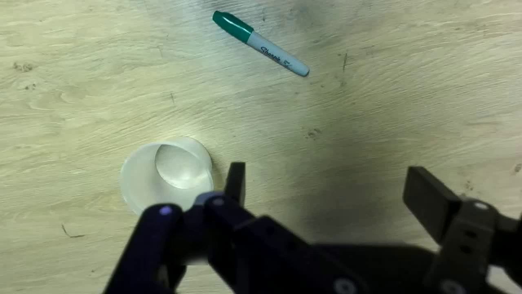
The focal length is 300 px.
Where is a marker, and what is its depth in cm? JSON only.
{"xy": [231, 23], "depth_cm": 37.2}
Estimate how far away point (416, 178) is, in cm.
14.8
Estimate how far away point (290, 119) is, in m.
0.423
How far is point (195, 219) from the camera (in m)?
0.113
